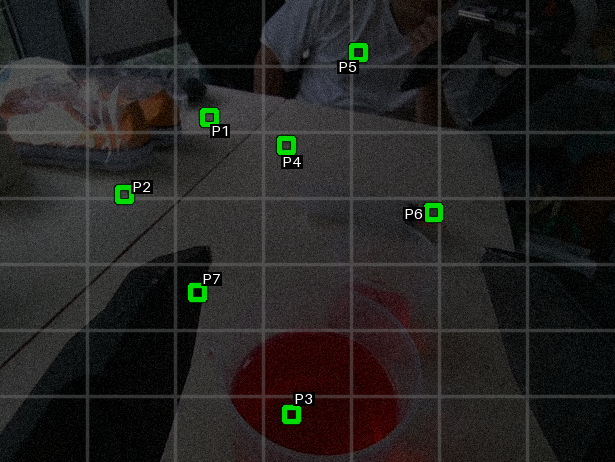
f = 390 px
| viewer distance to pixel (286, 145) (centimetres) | 58.8 |
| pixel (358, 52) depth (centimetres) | 95.7 |
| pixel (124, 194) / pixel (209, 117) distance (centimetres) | 24.6 |
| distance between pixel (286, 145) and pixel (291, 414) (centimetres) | 43.8 |
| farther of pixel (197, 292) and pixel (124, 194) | pixel (124, 194) |
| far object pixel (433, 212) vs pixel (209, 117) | pixel (209, 117) |
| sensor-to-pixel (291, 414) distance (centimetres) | 21.7 |
